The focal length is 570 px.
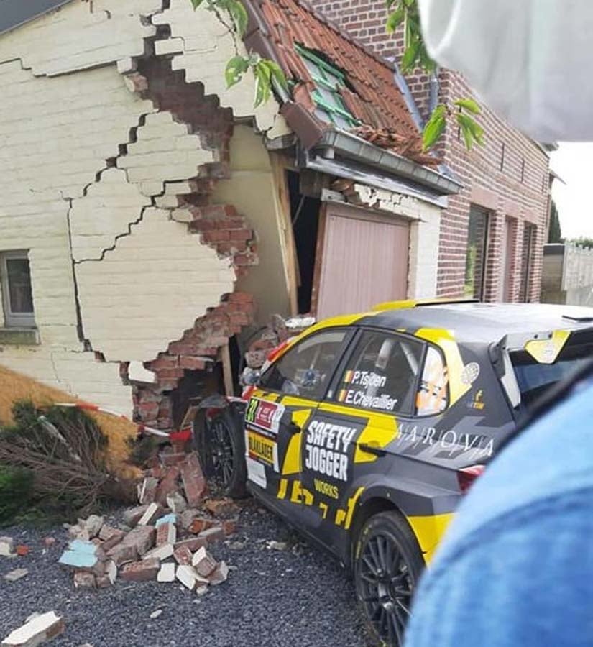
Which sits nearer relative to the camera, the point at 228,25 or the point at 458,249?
the point at 228,25

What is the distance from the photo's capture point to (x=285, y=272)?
5012mm

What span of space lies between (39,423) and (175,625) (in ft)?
9.70

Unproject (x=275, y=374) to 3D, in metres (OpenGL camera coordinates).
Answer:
(-0.15, -0.36, -4.09)

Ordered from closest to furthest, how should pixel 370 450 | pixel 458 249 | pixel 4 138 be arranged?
pixel 370 450, pixel 4 138, pixel 458 249

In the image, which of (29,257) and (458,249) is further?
(458,249)

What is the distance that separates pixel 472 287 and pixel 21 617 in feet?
24.3

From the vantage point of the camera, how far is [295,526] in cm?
358

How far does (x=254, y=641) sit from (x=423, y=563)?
1086 millimetres

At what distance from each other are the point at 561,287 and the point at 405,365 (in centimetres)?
1335

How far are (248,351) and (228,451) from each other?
34.6 inches

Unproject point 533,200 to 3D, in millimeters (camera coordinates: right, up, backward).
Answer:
(5073, 2636, -12219)

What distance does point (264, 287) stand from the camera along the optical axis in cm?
521

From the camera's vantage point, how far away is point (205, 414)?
4.91 m

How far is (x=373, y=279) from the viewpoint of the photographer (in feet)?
19.3

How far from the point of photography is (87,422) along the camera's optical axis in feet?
17.7

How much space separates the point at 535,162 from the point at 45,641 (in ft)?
39.5

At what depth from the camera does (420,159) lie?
17.7ft

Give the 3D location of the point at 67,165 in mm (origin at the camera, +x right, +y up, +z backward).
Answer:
(-2093, 1444, -5230)

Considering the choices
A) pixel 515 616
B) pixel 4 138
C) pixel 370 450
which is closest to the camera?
pixel 515 616

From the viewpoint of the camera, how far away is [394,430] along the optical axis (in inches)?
111

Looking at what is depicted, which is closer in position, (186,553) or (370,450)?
(370,450)

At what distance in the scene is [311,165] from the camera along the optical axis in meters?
4.13
